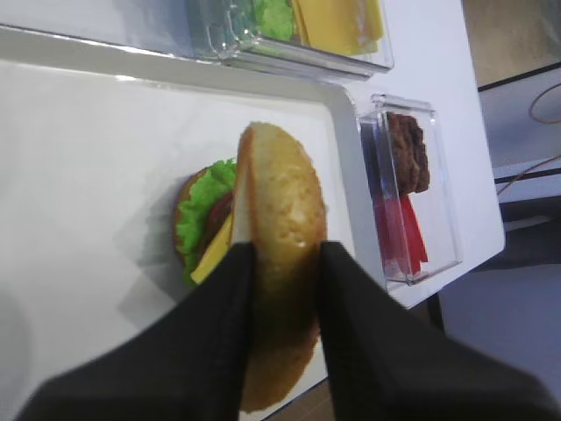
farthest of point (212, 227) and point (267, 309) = Point (212, 227).
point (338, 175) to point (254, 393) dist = 0.33 metres.
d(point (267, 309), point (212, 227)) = 0.16 metres.
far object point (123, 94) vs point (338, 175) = Point (338, 175).
